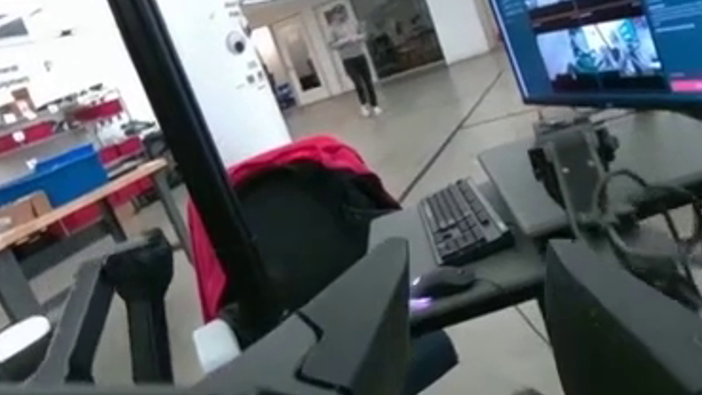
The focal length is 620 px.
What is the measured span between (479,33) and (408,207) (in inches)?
192.69

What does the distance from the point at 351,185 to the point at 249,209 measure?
30.7cm

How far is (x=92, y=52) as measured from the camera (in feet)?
18.577

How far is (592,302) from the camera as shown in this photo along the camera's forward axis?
7.9 cm

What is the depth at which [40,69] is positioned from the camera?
18.187 ft

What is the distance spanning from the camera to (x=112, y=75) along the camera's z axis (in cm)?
576.0

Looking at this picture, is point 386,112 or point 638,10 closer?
point 638,10

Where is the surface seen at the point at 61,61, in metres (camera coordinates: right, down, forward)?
(-2.510, -1.196, 5.599)

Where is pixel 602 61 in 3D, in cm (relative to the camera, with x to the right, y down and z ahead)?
(46.8, -25.2, 108.7)

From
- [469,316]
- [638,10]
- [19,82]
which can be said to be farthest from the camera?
[19,82]

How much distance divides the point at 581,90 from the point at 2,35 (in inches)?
216.07

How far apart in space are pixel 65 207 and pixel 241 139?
4.571 feet

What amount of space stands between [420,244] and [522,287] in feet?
1.042

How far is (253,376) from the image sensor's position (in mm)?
64

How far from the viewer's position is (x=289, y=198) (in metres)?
1.865

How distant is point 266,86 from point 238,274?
4191 mm

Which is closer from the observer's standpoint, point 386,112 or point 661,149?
point 661,149

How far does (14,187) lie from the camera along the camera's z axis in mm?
3493

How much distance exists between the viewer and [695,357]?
0.061m

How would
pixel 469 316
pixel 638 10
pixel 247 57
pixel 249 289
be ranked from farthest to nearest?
pixel 247 57
pixel 469 316
pixel 638 10
pixel 249 289

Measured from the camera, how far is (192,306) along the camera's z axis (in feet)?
12.980

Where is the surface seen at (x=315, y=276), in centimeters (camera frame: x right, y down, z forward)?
(-9.4, 22.1, 178.8)
